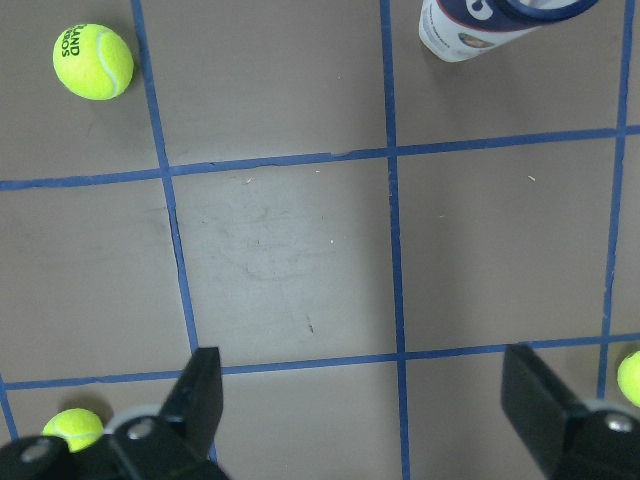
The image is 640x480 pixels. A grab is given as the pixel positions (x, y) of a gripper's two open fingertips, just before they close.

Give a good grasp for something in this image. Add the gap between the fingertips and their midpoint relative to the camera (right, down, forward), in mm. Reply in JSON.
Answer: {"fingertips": [[92, 110], [102, 13]], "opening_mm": 87, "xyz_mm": [-215, -163, 434]}

